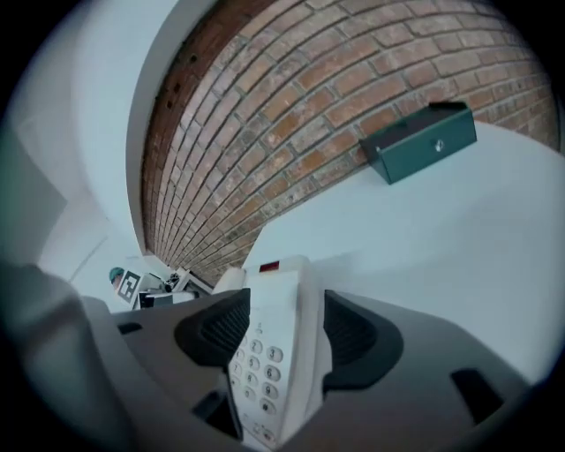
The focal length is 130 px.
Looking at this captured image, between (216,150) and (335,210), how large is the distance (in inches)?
17.35

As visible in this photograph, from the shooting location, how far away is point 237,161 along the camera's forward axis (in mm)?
417

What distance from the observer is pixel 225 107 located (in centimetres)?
30.7

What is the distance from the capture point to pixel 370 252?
7.00 inches

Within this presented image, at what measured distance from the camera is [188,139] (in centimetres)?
39.5

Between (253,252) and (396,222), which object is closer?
(396,222)

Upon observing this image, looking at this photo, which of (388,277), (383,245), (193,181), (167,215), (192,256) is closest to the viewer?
(388,277)

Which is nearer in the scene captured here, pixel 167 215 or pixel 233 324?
pixel 233 324

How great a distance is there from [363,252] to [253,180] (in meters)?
0.40

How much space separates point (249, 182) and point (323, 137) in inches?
11.24

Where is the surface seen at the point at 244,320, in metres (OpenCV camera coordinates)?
(-0.029, 0.070, 0.085)

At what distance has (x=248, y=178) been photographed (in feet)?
1.48

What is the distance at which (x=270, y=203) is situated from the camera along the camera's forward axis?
1.622 ft

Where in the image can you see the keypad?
[260, 363]

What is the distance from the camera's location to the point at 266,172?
1.383 feet

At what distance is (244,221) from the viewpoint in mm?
591

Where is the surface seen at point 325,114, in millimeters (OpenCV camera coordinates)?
(107, -286, 275)

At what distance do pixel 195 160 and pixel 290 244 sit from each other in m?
0.50
